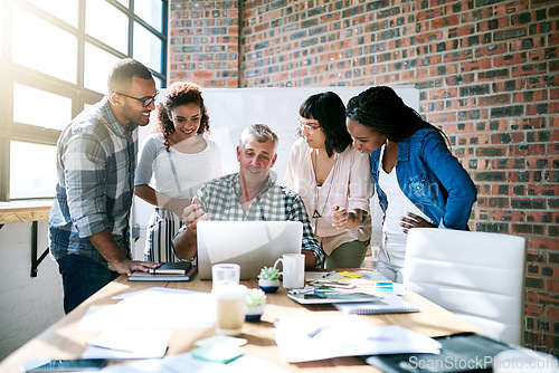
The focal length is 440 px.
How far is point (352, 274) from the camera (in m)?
1.656
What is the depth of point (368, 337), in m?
0.933
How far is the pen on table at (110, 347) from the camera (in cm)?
89.3
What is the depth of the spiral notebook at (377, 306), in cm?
120.5
